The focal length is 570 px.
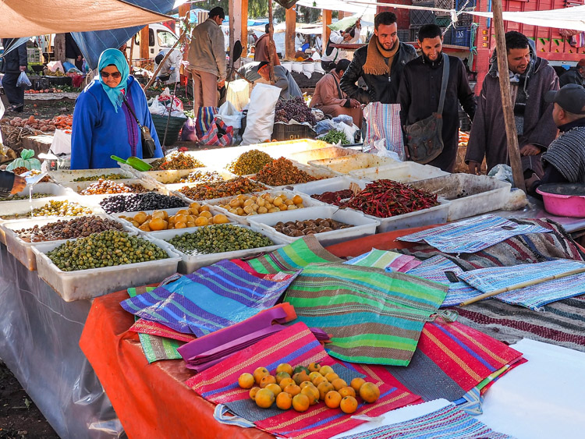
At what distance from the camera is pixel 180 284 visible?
2.31 metres

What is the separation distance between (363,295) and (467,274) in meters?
0.56

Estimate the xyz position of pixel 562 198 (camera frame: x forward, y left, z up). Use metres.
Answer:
(3.27, -1.54, 0.12)

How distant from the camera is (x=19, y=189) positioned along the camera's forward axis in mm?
2906

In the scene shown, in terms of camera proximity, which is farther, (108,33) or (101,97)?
(108,33)

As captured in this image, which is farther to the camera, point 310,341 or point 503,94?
point 503,94

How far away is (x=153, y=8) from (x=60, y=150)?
6.67 feet

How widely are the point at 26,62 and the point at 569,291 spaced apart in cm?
1301

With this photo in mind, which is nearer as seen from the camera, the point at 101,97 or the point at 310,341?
the point at 310,341

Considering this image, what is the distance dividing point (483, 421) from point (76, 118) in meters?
3.61

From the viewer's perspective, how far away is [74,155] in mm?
4273

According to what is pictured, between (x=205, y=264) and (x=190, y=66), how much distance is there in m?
6.84

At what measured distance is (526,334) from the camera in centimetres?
192

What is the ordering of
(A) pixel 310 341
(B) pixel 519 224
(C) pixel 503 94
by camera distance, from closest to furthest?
1. (A) pixel 310 341
2. (B) pixel 519 224
3. (C) pixel 503 94

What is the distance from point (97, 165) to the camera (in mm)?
4422

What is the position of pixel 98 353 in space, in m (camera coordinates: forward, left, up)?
(2.17, 0.74, -0.51)

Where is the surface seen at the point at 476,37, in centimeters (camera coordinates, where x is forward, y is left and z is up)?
(1059, -340, 338)

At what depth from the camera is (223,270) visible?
7.88 feet

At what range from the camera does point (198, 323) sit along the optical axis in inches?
79.6

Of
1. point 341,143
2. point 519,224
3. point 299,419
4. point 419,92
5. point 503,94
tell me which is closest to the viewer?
point 299,419

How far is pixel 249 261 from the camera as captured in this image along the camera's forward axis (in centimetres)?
257

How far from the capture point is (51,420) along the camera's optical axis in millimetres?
2807

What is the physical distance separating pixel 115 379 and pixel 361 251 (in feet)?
4.40
